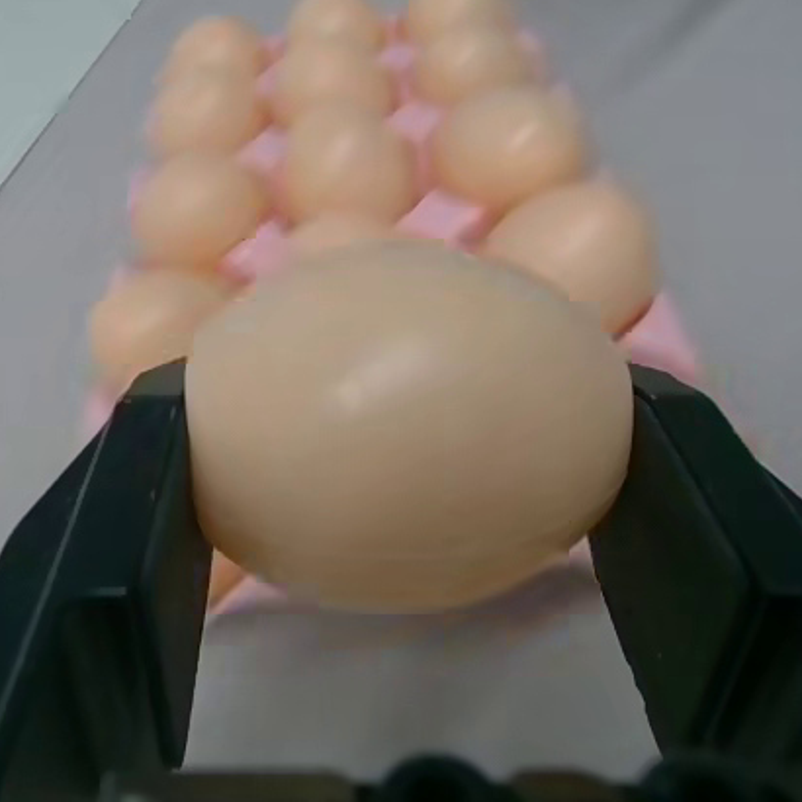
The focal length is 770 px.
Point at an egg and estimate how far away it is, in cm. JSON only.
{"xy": [407, 421], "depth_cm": 7.2}
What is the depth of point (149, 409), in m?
0.081
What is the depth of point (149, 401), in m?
0.082
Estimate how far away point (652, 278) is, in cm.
17.1
